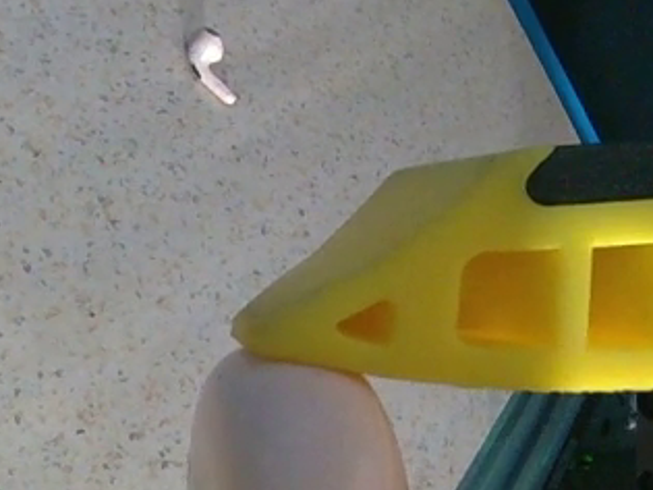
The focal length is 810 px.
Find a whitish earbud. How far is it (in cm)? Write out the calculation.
Pixel: (204, 46)
Opposite edges: (201, 32), (216, 97)
Apparent size = √((216 - 201)² + (97 - 32)²) = 67 px
Physical size ≈ 2.7 cm
Depth = focal length × physical size / apparent size = 810 × 2.7 / 67 = 32.6 cm
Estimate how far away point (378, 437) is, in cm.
8.4
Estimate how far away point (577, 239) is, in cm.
8.1
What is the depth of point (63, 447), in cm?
25.7
